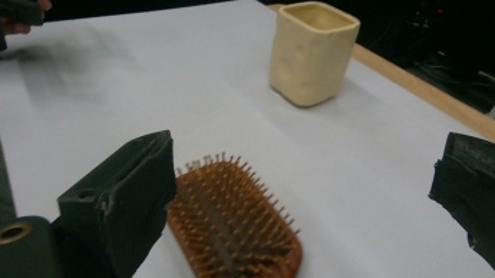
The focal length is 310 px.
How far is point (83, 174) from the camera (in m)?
0.29
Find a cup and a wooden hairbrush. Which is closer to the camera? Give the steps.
Cup: at (326, 40), depth ≈ 35.3 cm
Wooden hairbrush: at (234, 234), depth ≈ 23.3 cm
Comparison: 23.3 < 35.3
Closer to the camera: wooden hairbrush
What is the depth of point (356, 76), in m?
0.50
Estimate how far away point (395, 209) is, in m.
0.31
